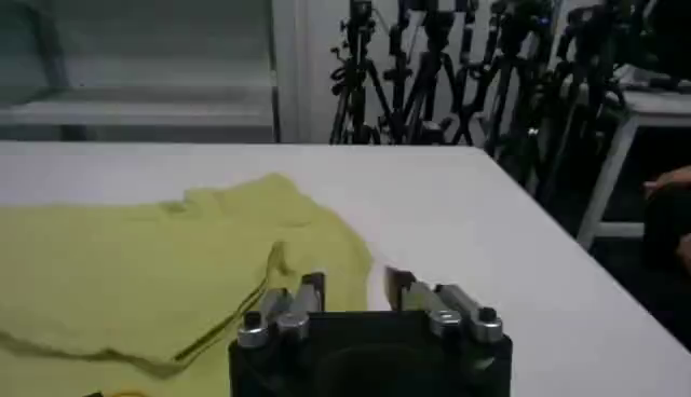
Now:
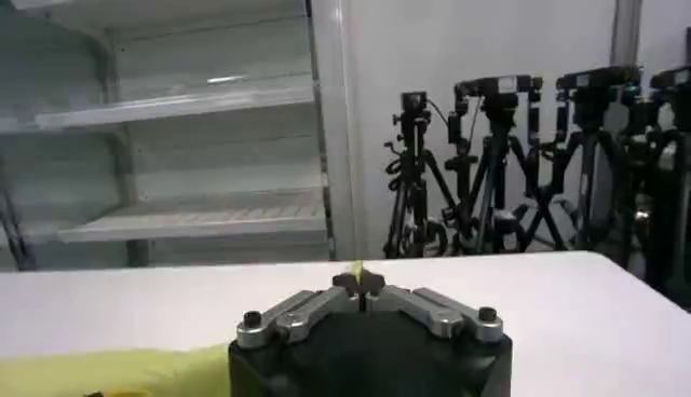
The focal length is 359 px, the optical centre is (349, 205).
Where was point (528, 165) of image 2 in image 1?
[456, 83]
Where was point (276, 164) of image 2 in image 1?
[223, 60]
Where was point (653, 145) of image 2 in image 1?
[558, 74]
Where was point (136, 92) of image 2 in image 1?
out of view
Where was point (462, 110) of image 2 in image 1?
[404, 24]
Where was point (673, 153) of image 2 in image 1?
[569, 84]
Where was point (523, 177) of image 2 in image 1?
[450, 93]
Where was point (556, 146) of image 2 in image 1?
[483, 67]
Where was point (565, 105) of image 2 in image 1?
[495, 29]
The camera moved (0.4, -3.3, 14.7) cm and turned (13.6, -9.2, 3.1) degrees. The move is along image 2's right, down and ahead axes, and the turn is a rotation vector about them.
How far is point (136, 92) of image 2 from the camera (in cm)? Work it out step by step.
In image 1: out of view, so can't triangulate
Estimated depth ≈ 141.4 cm
